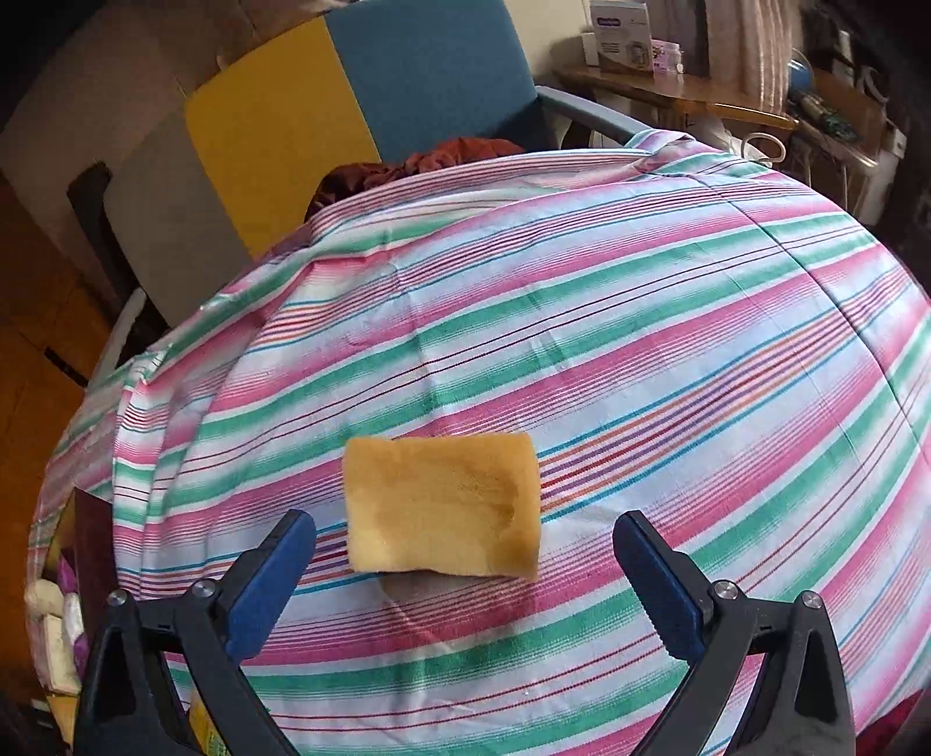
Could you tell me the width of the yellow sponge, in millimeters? About 71 mm.
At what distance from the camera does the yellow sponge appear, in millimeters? About 126 mm.
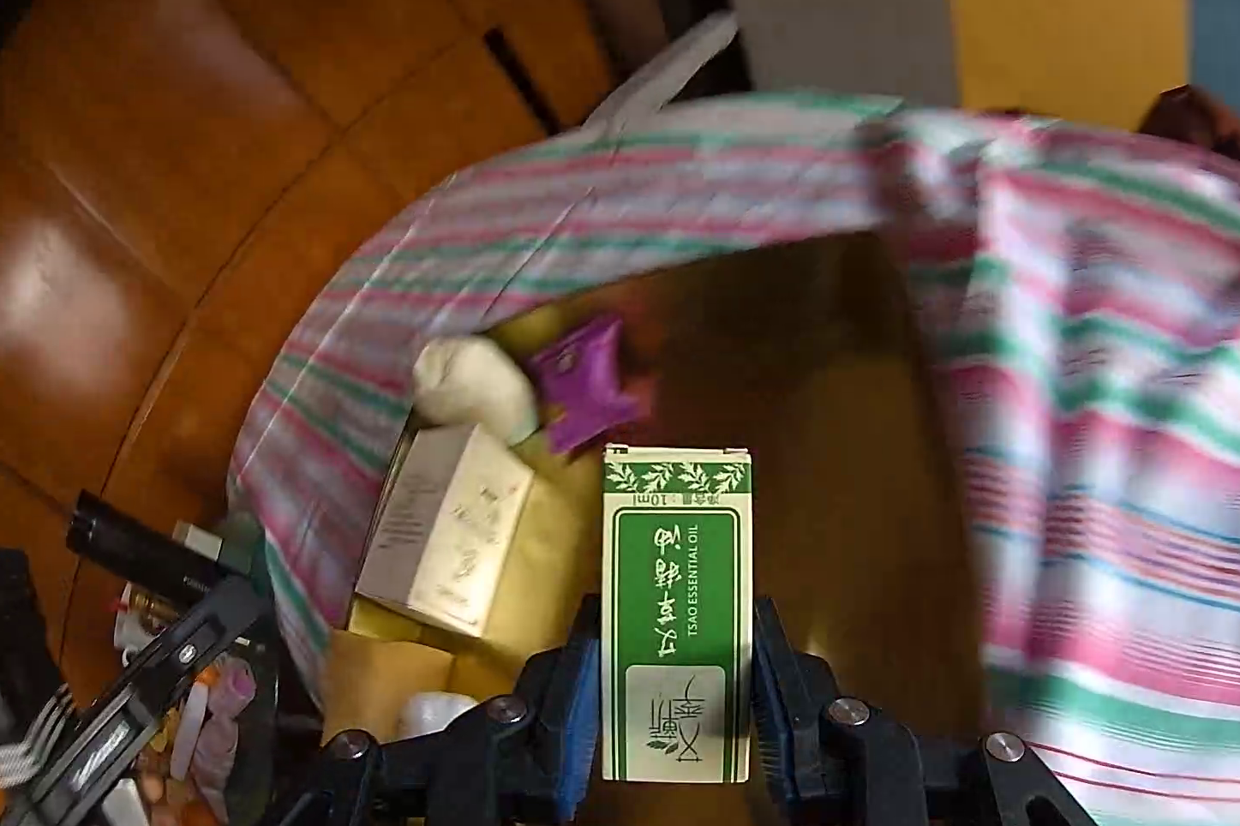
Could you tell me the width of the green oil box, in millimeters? About 29 mm.
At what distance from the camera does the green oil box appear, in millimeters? About 101 mm.
